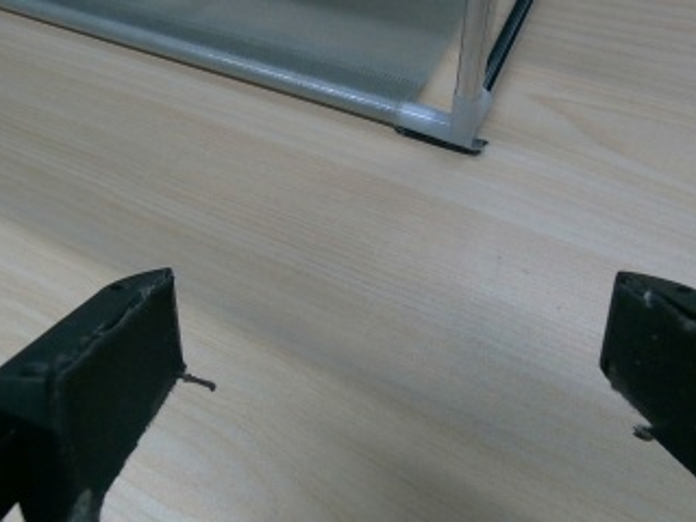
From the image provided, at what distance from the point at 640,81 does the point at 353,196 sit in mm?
146

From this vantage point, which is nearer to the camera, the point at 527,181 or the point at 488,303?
the point at 488,303

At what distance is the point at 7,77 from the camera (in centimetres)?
25.1

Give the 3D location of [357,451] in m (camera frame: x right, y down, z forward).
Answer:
(0.003, 0.062, 0.153)

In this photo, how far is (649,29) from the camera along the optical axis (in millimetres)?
231

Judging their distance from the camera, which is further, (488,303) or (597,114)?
(597,114)

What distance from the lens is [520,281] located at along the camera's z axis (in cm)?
17.6

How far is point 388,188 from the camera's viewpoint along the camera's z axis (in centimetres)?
20.0

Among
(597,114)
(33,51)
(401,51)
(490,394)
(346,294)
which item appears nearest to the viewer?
(490,394)

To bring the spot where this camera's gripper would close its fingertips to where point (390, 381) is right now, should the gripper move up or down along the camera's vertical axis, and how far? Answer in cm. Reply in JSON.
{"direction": "down", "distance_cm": 3.5}

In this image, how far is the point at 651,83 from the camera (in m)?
0.216

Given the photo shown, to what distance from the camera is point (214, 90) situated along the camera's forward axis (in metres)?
0.234

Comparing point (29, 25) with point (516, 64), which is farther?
point (29, 25)

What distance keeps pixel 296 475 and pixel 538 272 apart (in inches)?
4.40

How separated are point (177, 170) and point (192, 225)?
31 millimetres

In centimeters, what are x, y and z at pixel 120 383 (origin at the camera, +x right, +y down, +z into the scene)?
(-3.4, 1.9, 7.1)

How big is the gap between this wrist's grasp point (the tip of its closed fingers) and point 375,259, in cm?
7.3

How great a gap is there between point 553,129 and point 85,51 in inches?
9.64

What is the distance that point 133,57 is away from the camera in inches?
9.86

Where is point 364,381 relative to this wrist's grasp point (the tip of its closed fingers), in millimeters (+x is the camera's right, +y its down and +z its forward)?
(-4, 35, 51)

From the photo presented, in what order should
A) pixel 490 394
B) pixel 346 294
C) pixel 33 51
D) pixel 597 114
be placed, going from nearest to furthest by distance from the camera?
1. pixel 490 394
2. pixel 346 294
3. pixel 597 114
4. pixel 33 51

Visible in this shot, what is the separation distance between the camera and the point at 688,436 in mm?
71

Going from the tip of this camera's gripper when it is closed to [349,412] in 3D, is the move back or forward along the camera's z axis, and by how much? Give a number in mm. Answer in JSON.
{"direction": "forward", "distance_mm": 47}

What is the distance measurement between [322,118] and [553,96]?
107 mm

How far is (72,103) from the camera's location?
23.8 centimetres

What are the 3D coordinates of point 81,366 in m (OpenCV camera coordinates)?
(-0.035, 0.014, 0.062)
